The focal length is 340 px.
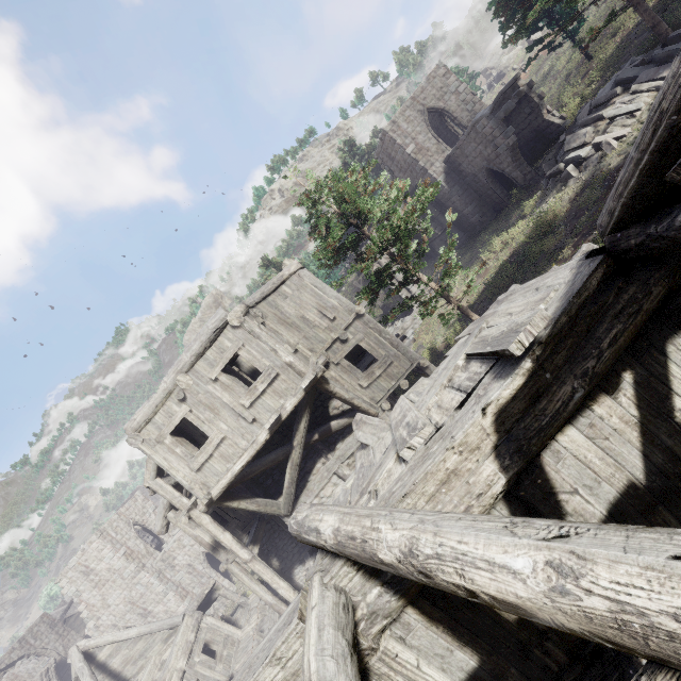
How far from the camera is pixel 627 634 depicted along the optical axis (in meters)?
1.20

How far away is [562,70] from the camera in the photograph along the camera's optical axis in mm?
26531

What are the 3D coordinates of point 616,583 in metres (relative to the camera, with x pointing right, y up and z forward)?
(0.99, -0.87, 1.22)

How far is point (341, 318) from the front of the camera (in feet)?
38.4

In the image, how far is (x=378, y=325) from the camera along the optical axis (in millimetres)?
11773

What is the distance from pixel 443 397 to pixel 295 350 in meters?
6.96

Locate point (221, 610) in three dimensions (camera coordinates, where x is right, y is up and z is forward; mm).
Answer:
(-8885, -20201, 25500)

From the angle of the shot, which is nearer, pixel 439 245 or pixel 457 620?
pixel 457 620

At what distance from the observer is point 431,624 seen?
3.54 metres

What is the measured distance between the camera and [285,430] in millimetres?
11797

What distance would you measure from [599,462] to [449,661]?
2.65 m

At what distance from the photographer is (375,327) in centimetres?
1173

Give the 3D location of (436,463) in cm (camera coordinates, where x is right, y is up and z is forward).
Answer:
(95, -121, 336)

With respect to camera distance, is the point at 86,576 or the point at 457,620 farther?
the point at 86,576

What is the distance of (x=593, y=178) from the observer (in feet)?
43.9

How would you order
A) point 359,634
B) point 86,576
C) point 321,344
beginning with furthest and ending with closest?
point 86,576 → point 321,344 → point 359,634

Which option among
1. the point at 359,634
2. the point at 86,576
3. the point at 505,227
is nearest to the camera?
the point at 359,634

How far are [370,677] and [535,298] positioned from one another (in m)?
4.41

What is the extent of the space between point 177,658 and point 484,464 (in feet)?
61.8

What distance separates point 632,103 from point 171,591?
36992mm

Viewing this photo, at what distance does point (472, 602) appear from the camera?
3.59 meters

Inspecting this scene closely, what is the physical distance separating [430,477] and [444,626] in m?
1.67

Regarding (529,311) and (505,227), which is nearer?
(529,311)
